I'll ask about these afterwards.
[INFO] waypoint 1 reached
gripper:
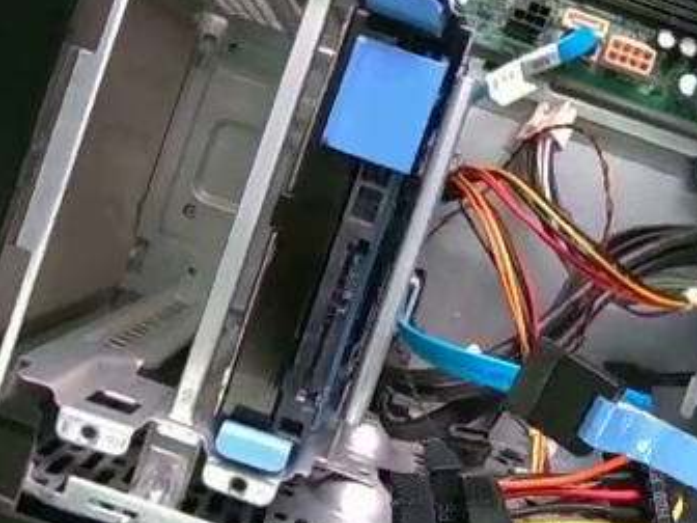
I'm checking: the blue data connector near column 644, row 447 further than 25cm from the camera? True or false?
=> False
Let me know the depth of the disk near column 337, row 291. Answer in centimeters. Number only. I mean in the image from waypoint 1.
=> 19.4
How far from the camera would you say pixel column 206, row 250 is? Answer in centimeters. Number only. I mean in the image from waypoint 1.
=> 34.7
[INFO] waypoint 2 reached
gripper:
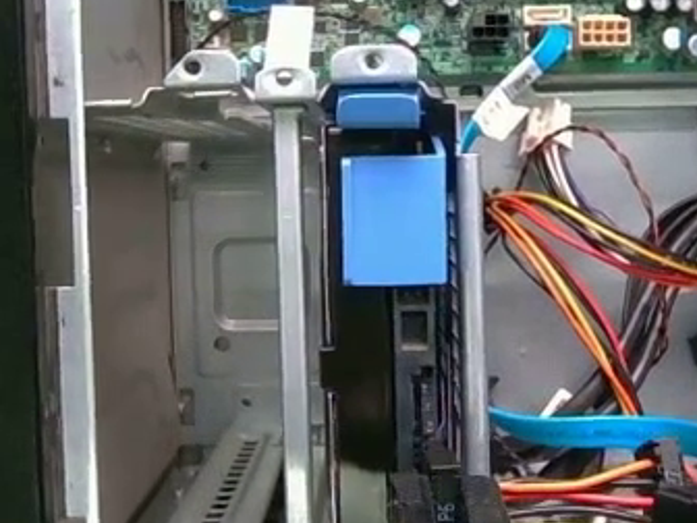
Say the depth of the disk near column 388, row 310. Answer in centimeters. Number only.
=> 17.3
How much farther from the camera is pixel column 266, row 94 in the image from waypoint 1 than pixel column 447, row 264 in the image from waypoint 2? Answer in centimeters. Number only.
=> 17.1
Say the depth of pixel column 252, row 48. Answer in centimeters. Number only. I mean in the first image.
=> 33.8
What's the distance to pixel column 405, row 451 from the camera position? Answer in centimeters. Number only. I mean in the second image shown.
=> 17.7
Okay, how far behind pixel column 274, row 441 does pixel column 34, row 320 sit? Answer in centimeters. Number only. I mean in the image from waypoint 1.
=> 5.1
